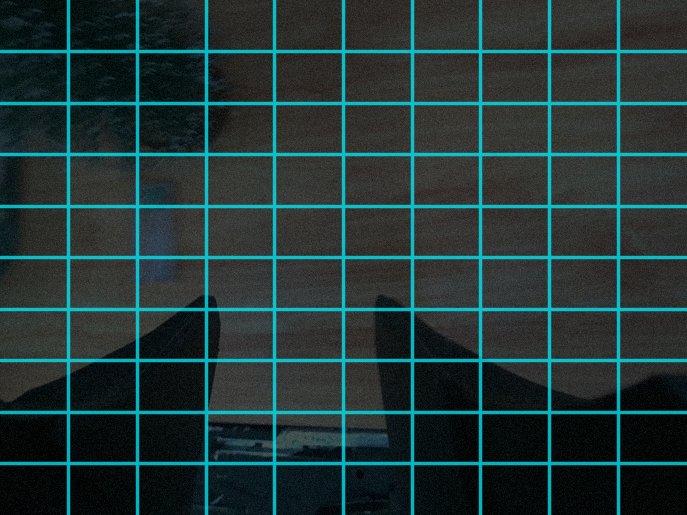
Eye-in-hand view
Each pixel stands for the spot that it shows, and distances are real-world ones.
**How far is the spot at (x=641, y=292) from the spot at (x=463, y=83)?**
roughly 177 millimetres

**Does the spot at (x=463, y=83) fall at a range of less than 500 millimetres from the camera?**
Yes.

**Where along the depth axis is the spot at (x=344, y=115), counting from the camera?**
The spot at (x=344, y=115) sits about 337 millimetres away.

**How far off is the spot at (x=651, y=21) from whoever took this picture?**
I'd estimate 307 millimetres.

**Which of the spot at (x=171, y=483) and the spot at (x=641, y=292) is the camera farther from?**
Probably the spot at (x=641, y=292).

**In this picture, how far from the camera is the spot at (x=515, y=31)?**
It's roughly 320 millimetres from the lens.

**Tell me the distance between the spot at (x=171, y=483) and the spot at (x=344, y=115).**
Just about 289 millimetres.

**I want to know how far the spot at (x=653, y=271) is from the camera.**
It's about 306 millimetres away.

